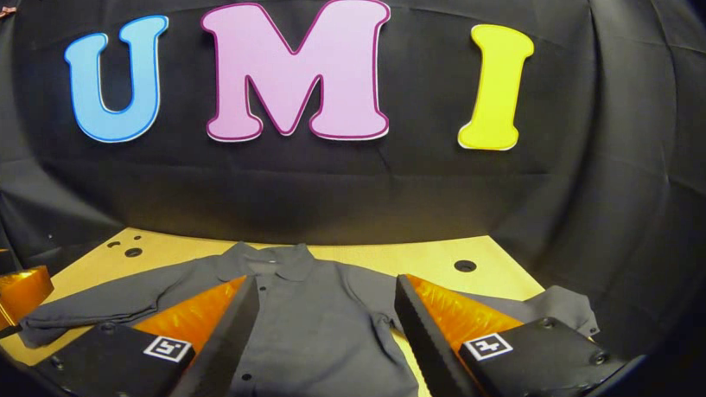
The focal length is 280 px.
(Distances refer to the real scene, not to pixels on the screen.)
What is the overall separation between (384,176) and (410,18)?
0.39 metres

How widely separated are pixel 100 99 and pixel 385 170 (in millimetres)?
674

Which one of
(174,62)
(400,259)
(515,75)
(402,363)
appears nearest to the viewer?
(402,363)

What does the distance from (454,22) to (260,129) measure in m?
0.49

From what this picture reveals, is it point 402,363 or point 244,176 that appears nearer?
point 402,363

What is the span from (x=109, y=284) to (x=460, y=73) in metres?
0.95

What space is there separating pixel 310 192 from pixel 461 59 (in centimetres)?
47.6

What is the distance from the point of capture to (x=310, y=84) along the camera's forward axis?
1.575ft

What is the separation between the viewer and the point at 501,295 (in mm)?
540

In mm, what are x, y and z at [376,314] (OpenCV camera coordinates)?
(48, 247, 478)

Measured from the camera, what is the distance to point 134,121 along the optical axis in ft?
1.40

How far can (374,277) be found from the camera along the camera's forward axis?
0.61m

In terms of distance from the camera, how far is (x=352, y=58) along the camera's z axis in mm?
464

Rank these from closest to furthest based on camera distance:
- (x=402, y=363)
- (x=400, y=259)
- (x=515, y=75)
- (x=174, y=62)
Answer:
(x=402, y=363), (x=174, y=62), (x=515, y=75), (x=400, y=259)

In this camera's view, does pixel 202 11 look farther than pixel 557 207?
No

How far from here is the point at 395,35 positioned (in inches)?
17.71

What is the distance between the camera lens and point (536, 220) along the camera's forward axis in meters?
0.79

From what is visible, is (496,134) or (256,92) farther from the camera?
(496,134)

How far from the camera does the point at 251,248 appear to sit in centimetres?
68.7

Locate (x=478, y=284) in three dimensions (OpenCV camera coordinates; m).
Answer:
(0.303, 0.241, 0.594)

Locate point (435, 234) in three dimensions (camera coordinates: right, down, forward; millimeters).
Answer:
(233, 121, 761)

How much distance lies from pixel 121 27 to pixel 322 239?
76.1 cm

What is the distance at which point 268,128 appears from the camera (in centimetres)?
52.1
